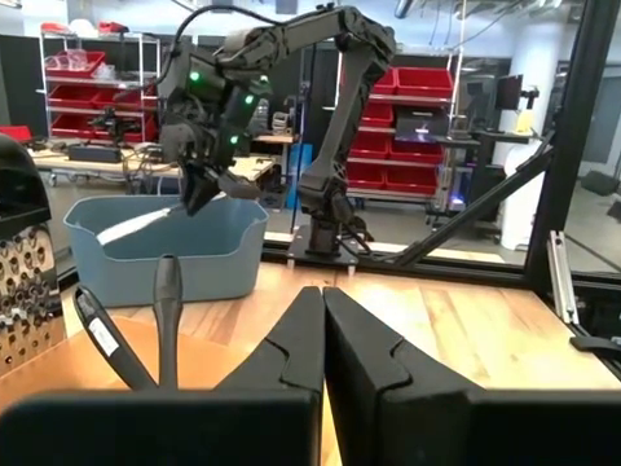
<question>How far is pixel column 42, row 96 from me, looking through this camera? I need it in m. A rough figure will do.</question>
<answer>About 4.4 metres</answer>
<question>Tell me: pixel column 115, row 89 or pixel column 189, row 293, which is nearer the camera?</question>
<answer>Pixel column 189, row 293</answer>
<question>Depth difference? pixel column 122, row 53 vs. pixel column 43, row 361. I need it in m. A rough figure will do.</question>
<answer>About 4.0 metres</answer>
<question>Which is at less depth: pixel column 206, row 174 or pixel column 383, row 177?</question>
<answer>Pixel column 206, row 174</answer>
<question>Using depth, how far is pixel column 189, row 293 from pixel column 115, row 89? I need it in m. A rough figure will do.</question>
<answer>About 4.5 metres</answer>
